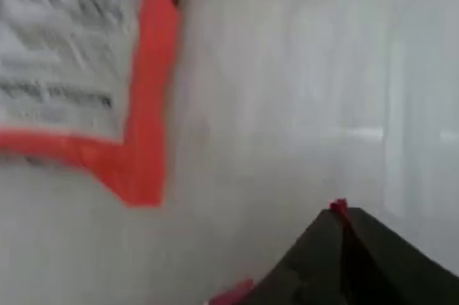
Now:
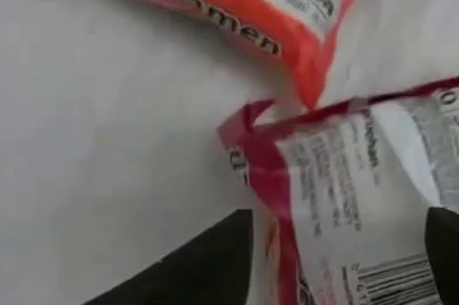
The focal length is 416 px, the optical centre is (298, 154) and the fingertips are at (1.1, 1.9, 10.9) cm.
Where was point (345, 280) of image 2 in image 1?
out of view
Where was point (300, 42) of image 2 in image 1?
[80, 151]
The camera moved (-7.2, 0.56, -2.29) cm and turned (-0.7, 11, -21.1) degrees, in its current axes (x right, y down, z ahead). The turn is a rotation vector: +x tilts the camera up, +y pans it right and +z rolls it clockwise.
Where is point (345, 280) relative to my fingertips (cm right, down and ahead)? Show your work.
In image 1: out of view, so can't triangulate
Depth by eye ≈ 9.8 cm
Right of the camera = (x - centre x) × depth / focal length = (345 - 298) × 9.8 / 416 = 1.1 cm
Down from the camera = (y - centre y) × depth / focal length = (280 - 154) × 9.8 / 416 = 3.0 cm
From the fingertips = (right, down, depth) - fingertips = (1.1, 3.0, 9.8) - (1.1, 1.9, 10.9) = (0.0, 1.1, -1.1) cm
Between the fingers? yes
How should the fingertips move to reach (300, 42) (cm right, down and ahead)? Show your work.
In image 1: (80, 151)
Lens distortion: small
With the camera's turn undone = (80, 151) rotated by (0.7, -11, 21.1) degrees = (-13, 41)
Parallax in x = -13 - 300 = -313 px
Pixels from centre = -13 - 298 = -311 px
Depth = (focal length × move right - pixels from centre × move ahead) / parallax = (416 × (-7.2) - (-311) × (-2.29)) / (-313) = (-2995.2 - 712.19) / (-313) = -3707.39 / (-313) = 11.8 cm
Right of the camera = (x - centre x) × depth / focal length = (300 - 298) × 11.8 / 416 = 0.1 cm
Down from the camera = (y - centre y) × depth / focal length = (42 - 154) × 11.8 / 416 = -3.2 cm
From the fingertips = (right, down, depth) - fingertips = (0.1, -3.2, 11.8) - (1.1, 1.9, 10.9) = (-1.0, -5.1, 0.9) cm
Between the fingers? no
